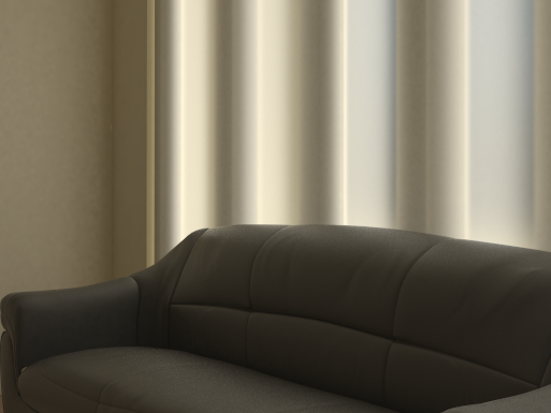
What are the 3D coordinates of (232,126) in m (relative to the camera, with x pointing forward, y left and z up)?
(4.13, 0.19, 0.35)

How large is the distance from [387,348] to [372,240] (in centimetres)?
38

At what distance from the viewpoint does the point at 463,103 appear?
3.16m

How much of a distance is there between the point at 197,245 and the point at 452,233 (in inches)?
42.1

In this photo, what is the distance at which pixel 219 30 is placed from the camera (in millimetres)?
4183

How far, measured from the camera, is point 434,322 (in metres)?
2.72

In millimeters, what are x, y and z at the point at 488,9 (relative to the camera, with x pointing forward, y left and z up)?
(3073, -675, 631)

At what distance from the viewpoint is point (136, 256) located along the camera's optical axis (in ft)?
15.8

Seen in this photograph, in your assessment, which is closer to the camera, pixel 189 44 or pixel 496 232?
pixel 496 232

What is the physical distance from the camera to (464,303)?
8.75 feet

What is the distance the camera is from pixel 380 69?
3440 millimetres

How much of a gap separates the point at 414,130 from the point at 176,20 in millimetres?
1584

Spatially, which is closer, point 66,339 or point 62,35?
point 66,339

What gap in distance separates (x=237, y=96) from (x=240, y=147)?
8.8 inches

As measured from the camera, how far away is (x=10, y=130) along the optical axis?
461 cm

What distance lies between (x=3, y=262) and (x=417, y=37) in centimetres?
240

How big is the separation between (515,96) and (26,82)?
2588mm

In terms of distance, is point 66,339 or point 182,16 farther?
point 182,16

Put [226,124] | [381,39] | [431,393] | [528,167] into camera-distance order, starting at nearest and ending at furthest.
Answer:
[431,393] < [528,167] < [381,39] < [226,124]

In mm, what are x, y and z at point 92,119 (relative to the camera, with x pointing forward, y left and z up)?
(4900, 952, 453)

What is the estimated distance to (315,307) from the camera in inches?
122

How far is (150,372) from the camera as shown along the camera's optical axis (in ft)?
9.99

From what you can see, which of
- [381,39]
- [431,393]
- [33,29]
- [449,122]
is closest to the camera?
[431,393]
